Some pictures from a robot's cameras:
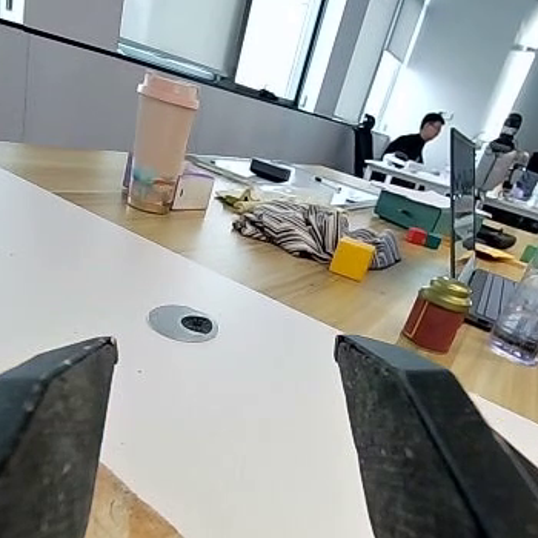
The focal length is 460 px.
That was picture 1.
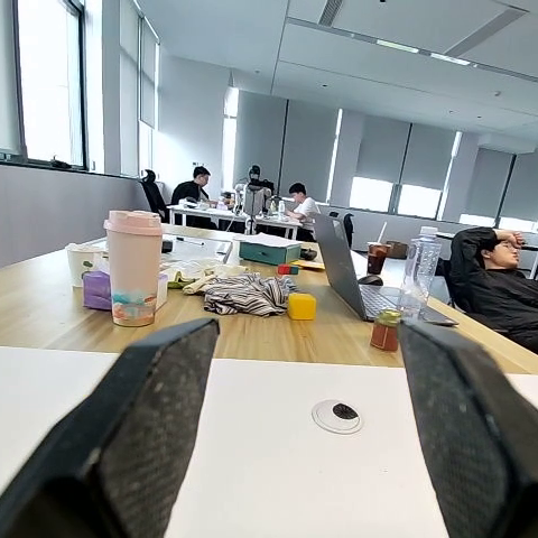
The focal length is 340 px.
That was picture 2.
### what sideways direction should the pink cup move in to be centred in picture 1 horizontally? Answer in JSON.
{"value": "right"}

